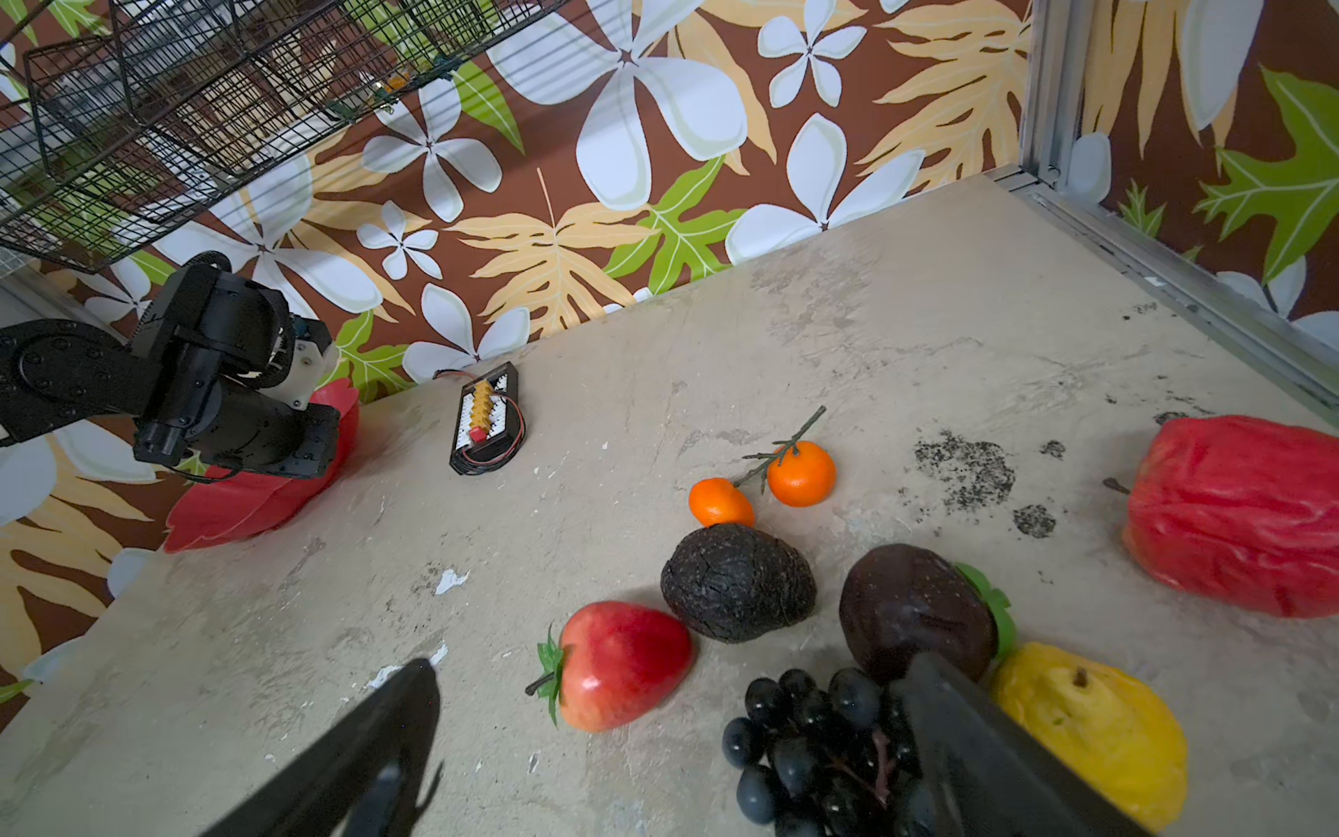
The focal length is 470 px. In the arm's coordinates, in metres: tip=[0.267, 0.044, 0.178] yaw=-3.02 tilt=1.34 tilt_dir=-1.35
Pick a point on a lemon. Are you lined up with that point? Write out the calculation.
Lemon: at (1086, 724)
Spot straight below the gripper: (797, 823)
Gap right in the picture ≈ 0.101 m
Gap up in the picture ≈ 0.015 m
Picture right, in the arm's axes = (cos(yaw), sin(yaw)) = (cos(-3.02), sin(-3.02)) = (-0.993, -0.121)
Picture up, in the arm's axes = (-sin(yaw), cos(yaw)) = (0.121, -0.993)
Move = gap right × picture right + gap up × picture up = 0.101 × (-0.993, -0.121) + 0.015 × (0.121, -0.993) = (-0.098, -0.027) m
Target = tip + move = (0.267, 0.044) + (-0.098, -0.027) = (0.169, 0.017) m
Length of the move = √((-0.098)² + (-0.027)²) = 0.102 m
Lined up (within 0.02 m)? 0.102 ≥ 0.02, so no
